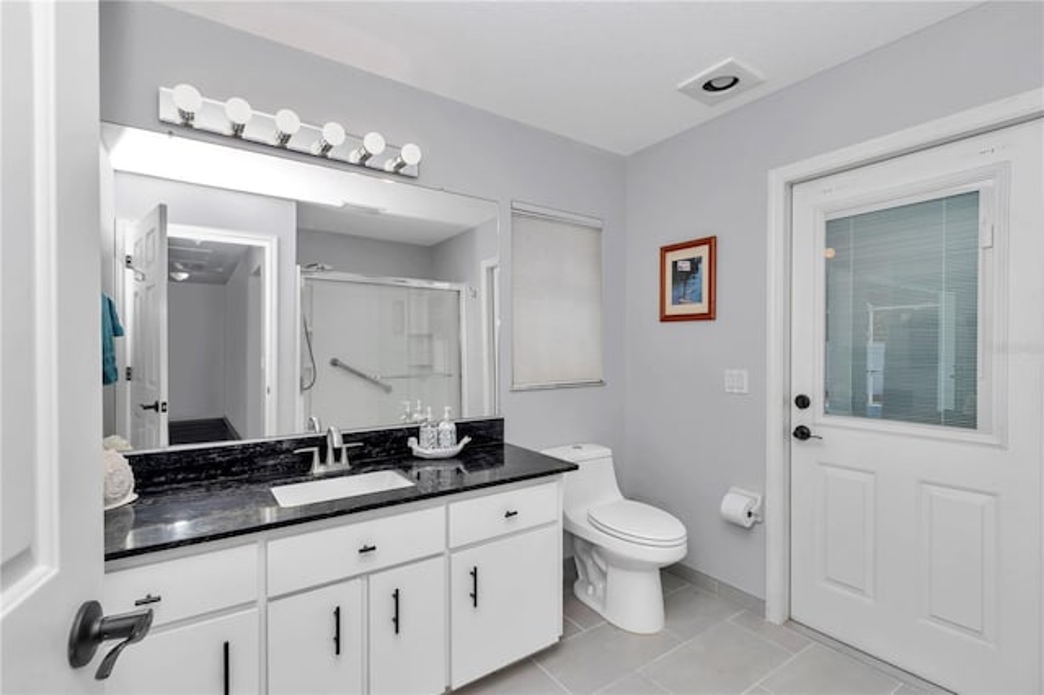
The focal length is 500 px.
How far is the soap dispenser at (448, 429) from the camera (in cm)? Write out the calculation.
Edges: (445, 406), (448, 447)
Physical span ≈ 18.6 cm
Apparent span = √((448 − 445)² + (447 − 406)²) = 41 px
Distance from the camera = focal length × physical span / apparent span = 500 × 18.6 / 41 = 226.8 cm
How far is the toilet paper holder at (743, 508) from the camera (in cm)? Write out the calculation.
Edges: (719, 508), (762, 508)
Physical span ≈ 20.3 cm
Apparent span = 762 − 719 = 43 px
Distance from the camera = focal length × physical span / apparent span = 500 × 20.3 / 43 = 236.0 cm
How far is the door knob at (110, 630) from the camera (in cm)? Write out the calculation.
Edges: (70, 627), (151, 627)
Physical span ≈ 9.6 cm
Apparent span = 151 − 70 = 81 px
Distance from the camera = focal length × physical span / apparent span = 500 × 9.6 / 81 = 59.3 cm
